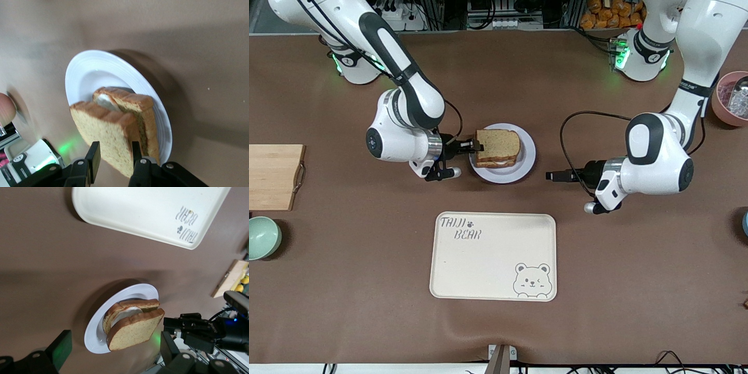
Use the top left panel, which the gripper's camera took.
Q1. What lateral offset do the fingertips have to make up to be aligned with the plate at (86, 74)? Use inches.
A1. Left: 2.0 in

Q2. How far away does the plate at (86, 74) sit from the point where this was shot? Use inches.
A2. 9.5 in

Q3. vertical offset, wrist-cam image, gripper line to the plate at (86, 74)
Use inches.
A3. Up: 3.2 in

